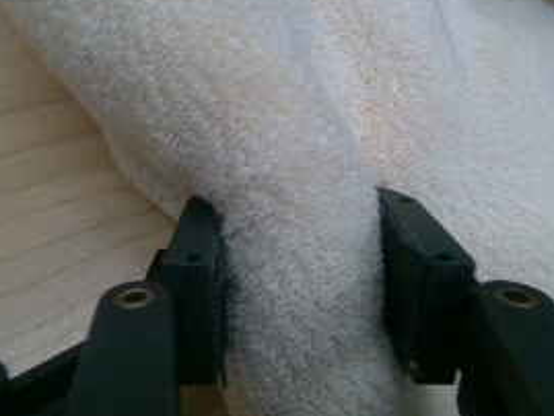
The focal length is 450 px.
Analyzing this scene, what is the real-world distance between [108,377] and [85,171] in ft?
0.26

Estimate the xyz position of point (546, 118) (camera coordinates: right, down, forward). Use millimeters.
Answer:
(90, -30, 153)

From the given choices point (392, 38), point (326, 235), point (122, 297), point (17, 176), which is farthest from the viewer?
point (392, 38)

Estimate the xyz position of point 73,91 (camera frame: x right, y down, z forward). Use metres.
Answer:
(-0.044, -0.025, 0.092)

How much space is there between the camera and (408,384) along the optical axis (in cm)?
8.5

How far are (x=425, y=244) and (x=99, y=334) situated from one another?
0.05m

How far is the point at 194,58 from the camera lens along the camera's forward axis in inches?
3.46

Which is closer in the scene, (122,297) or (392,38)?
(122,297)

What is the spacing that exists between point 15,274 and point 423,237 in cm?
9.1

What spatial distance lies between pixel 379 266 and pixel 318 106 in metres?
0.04

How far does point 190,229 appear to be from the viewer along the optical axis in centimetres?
8.0

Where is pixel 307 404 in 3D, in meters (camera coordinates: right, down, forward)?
(0.005, 0.034, 0.078)

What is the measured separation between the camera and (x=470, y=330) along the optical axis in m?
0.07

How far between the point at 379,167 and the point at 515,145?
0.05 meters

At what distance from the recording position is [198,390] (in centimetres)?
9.5

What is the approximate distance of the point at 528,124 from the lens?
5.82 inches

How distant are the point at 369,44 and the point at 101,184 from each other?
0.09 meters

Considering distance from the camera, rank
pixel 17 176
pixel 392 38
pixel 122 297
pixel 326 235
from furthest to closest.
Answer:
pixel 392 38
pixel 17 176
pixel 326 235
pixel 122 297

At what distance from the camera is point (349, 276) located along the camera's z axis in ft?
0.28

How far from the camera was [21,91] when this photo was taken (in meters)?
0.12

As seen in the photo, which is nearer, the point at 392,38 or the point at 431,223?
the point at 431,223

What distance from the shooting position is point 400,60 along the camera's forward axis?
0.14 m

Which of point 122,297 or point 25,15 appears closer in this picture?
point 122,297
